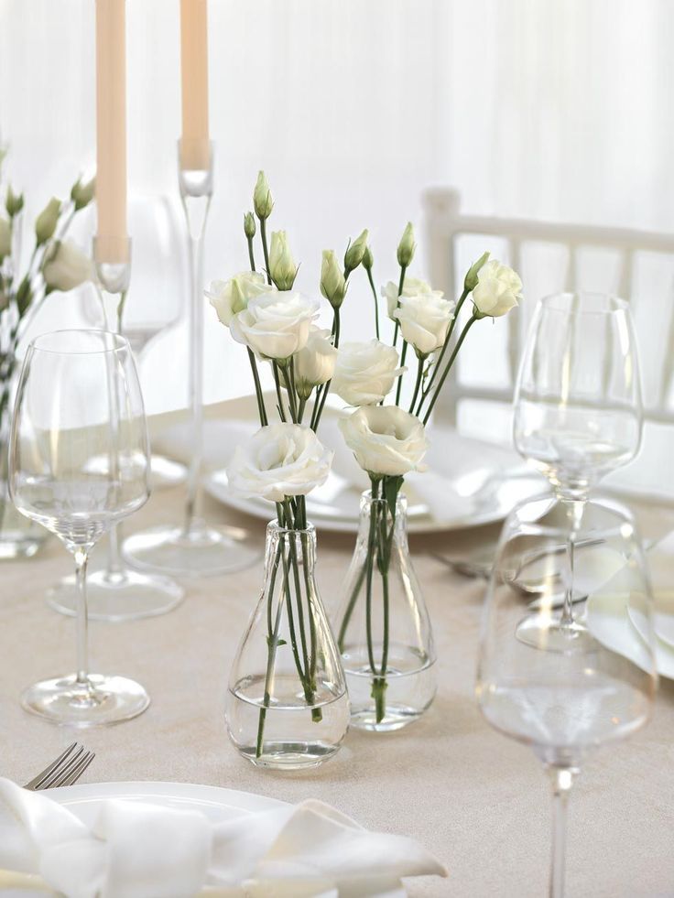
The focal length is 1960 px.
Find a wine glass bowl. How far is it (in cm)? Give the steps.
Pixel: (548, 650)
Edge pixels: (559, 894), (561, 502)
Size in pixels = √((561 − 559)² + (894 − 502)²) = 392 px
Physical size ≈ 17.4 cm
Depth = focal length × physical size / size in pixels = 1960 × 17.4 / 392 = 87.0 cm
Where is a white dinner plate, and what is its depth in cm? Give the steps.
Pixel: (429, 494)
Edge pixels: (162, 442), (544, 489)
Size in pixels = √((544 − 162)² + (489 − 442)²) = 385 px
Physical size ≈ 27.5 cm
Depth = focal length × physical size / size in pixels = 1960 × 27.5 / 385 = 140.0 cm
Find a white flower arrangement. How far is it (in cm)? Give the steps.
Pixel: (344, 373)
Edge pixels: (308, 694), (363, 232)
Size in pixels = √((363 − 308)² + (694 − 232)²) = 465 px
Physical size ≈ 24.2 cm
Depth = focal length × physical size / size in pixels = 1960 × 24.2 / 465 = 102.0 cm
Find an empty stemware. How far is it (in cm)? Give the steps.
Pixel: (81, 487)
Edge pixels: (75, 330), (86, 726)
Size in pixels = √((86 − 75)² + (726 − 330)²) = 396 px
Physical size ≈ 21.8 cm
Depth = focal length × physical size / size in pixels = 1960 × 21.8 / 396 = 107.9 cm
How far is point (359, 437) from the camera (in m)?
1.018
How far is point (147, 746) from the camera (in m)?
1.064
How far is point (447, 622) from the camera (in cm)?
122.8
